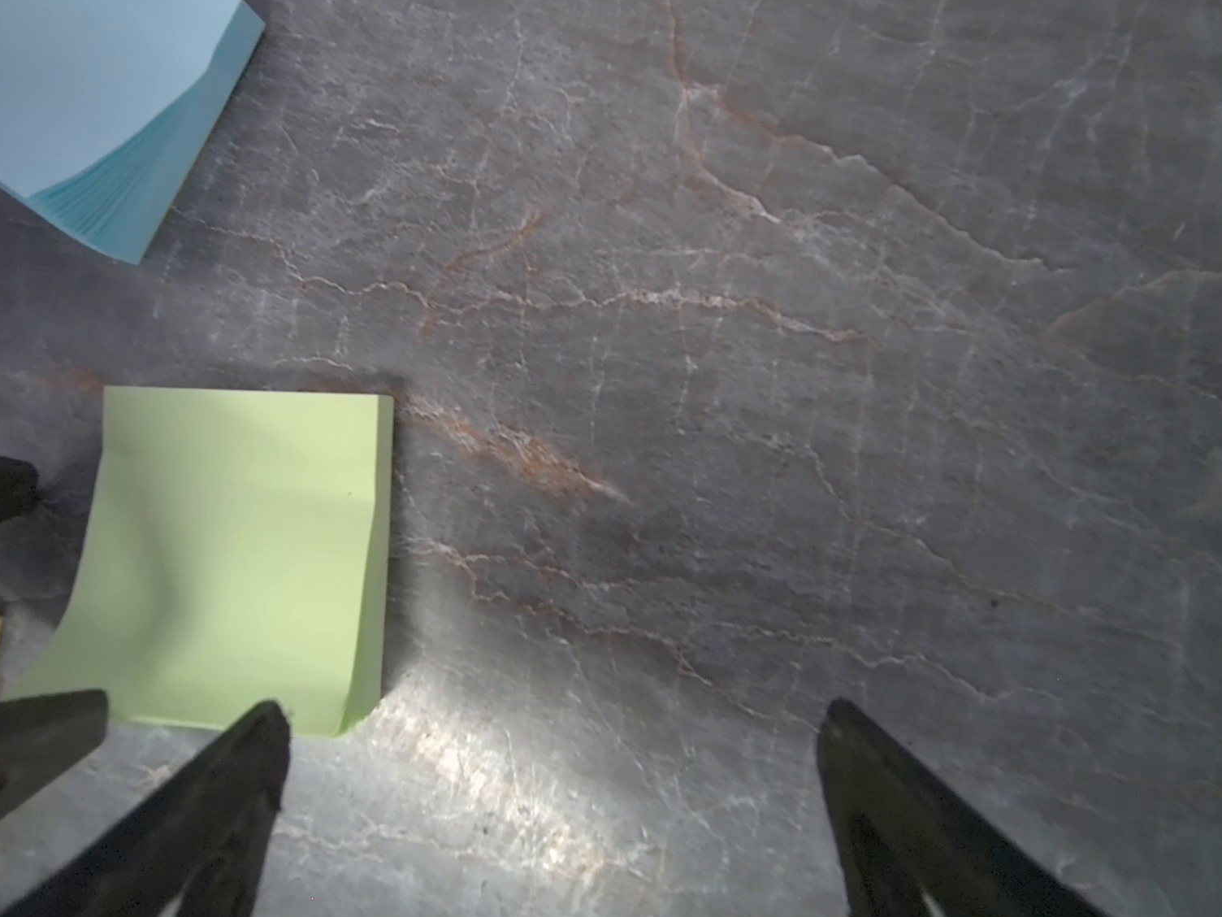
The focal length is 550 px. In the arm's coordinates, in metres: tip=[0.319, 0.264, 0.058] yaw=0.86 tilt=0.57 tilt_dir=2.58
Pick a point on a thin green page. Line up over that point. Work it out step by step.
Thin green page: at (226, 610)
Going straight down, the gripper lands at: (567, 658)
Offset right in the image ≈ -0.084 m
Offset up in the image ≈ 0.012 m
Image right, in the arm's axes = (cos(yaw), sin(yaw)) = (cos(0.86), sin(0.86)) = (0.652, 0.758)
Image up, in the arm's axes = (-sin(yaw), cos(yaw)) = (-0.758, 0.652)
Move = offset right × image right + offset up × image up = -0.084 × (0.652, 0.758) + 0.012 × (-0.758, 0.652) = (-0.064, -0.056) m
New position = tip + move = (0.319, 0.264) + (-0.064, -0.056) = (0.255, 0.208) m
Length of the move = √((-0.064)² + (-0.056)²) = 0.085 m
Lined up already (within 0.02 m)? 0.085 ≥ 0.02, so no
